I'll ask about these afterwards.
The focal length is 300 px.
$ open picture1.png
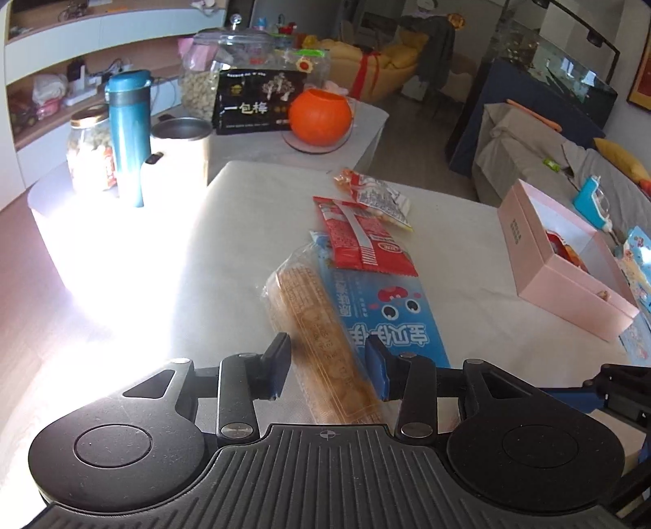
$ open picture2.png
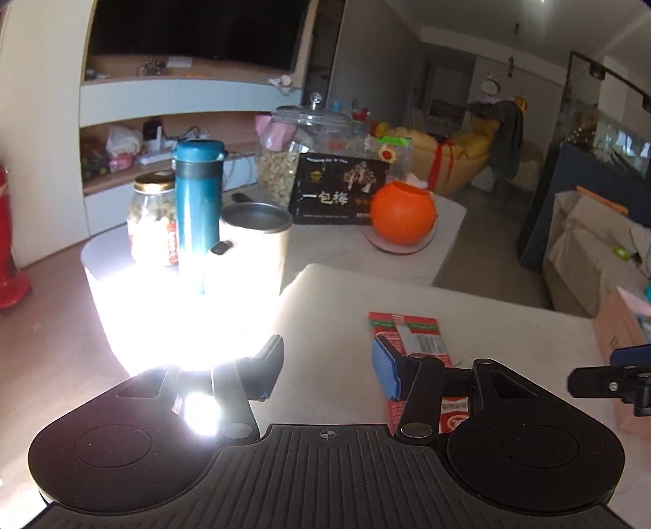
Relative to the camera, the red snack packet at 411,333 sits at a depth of 23.4 cm.
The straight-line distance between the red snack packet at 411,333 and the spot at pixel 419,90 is 606.9 cm.
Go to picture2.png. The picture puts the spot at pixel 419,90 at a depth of 491.9 cm.
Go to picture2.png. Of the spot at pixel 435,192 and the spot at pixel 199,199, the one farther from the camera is the spot at pixel 435,192.
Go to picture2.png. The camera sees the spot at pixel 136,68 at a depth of 106.9 cm.
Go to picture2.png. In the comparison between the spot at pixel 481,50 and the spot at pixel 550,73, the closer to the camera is the spot at pixel 550,73.
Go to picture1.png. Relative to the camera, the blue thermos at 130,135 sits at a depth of 33.0 cm.
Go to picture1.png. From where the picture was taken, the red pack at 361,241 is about 23.3 cm away.
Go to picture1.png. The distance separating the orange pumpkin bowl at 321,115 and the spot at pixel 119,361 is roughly 61.3 cm.
